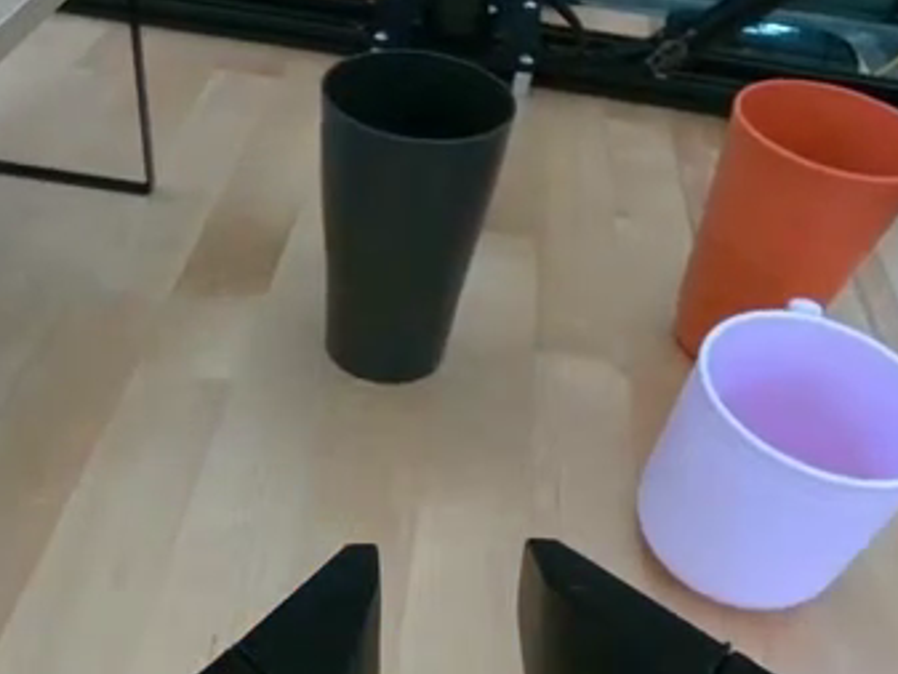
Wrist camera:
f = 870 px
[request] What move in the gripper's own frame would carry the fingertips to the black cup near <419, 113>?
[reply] 1.2 cm to the right, 6.2 cm up, 30.2 cm forward.
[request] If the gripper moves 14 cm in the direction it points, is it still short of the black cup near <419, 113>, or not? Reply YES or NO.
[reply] YES.
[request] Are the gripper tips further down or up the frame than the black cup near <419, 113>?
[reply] Down.
